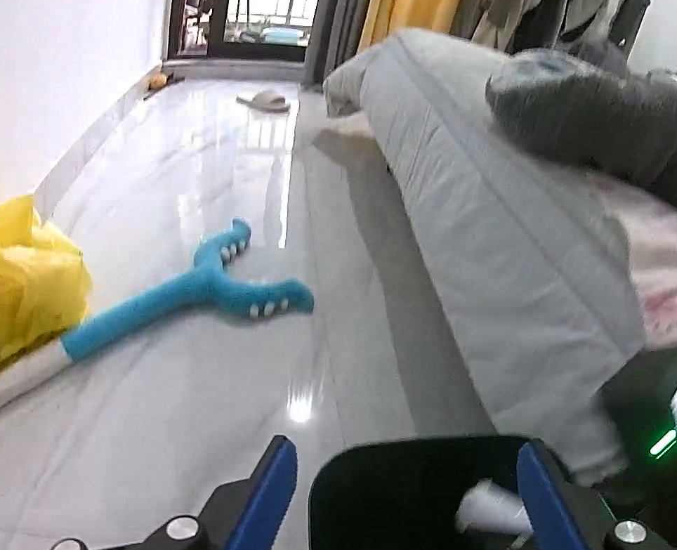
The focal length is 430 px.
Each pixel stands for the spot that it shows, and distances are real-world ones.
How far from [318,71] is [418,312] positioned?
4.650ft

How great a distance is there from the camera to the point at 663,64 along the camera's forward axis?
1903 mm

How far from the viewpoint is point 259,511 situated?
85 mm

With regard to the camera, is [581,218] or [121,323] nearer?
[581,218]

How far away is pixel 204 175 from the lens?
114.6cm

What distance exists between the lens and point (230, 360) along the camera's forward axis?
2.249 ft

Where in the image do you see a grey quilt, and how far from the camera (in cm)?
(501, 263), 44.6 cm

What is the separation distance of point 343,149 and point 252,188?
40.0 centimetres

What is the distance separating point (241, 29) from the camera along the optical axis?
82.11 inches

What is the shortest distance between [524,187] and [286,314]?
48.4 cm

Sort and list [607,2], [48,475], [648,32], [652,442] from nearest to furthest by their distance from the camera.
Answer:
[652,442] < [48,475] < [607,2] < [648,32]

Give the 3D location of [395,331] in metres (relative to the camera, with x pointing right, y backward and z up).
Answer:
(0.103, -0.783, -0.104)

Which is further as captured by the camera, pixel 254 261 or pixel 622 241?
pixel 254 261

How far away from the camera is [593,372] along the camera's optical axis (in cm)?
29.6

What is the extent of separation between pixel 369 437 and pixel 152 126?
4.328 ft

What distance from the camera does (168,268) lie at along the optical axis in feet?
2.736

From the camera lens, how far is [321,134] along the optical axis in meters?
1.459

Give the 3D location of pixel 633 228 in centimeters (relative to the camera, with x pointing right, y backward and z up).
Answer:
(24.0, -29.7, 4.7)

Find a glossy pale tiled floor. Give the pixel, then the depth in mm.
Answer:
(185,403), 610 mm
